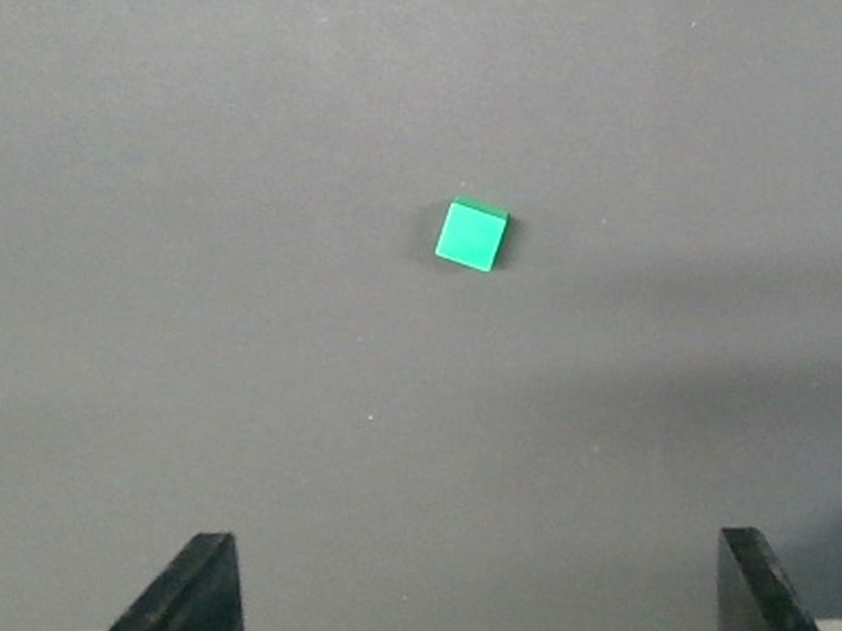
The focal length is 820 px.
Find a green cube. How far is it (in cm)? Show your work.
Pixel: (472, 233)
Opposite edges: (463, 263), (482, 204)
Apparent size = sqrt((482 - 463)^2 + (263 - 204)^2) = 62 px
Real size ≈ 4.1 cm
Depth = focal length * real size / apparent size = 820 * 4.1 / 62 = 54.2 cm
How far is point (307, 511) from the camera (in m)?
0.593
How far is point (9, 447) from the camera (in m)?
0.586
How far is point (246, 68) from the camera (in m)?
0.529
